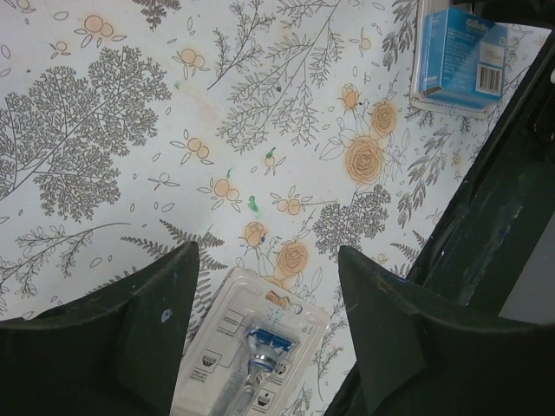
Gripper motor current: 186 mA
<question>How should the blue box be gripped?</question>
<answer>Gently, by its sides</answer>
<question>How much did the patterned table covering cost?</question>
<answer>I can't tell its price from the photo.</answer>
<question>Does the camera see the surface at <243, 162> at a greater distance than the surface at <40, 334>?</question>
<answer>Yes</answer>
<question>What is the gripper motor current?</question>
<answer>186 mA</answer>
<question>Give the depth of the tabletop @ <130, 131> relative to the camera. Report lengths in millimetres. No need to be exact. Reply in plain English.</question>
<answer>The tabletop @ <130, 131> lies at roughly 226 millimeters from the camera.</answer>
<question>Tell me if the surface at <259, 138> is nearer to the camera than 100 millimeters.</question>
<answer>No</answer>
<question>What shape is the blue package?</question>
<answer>Rectangular</answer>
